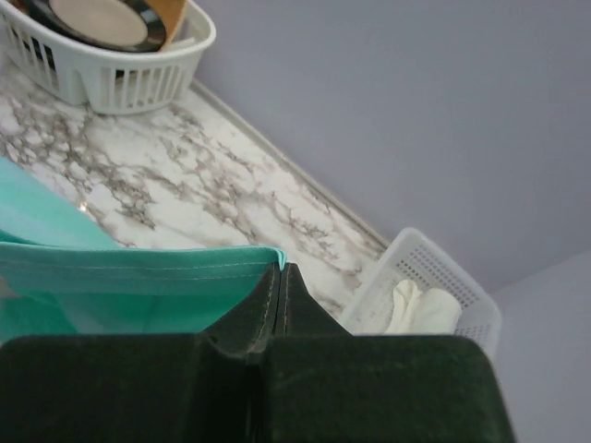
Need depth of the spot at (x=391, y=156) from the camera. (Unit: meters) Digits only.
0.723
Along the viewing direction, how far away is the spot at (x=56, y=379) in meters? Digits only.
0.032
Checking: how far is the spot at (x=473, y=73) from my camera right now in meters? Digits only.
0.570
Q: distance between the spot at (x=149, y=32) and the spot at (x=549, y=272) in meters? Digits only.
0.895
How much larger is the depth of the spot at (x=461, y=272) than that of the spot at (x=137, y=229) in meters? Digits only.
0.128
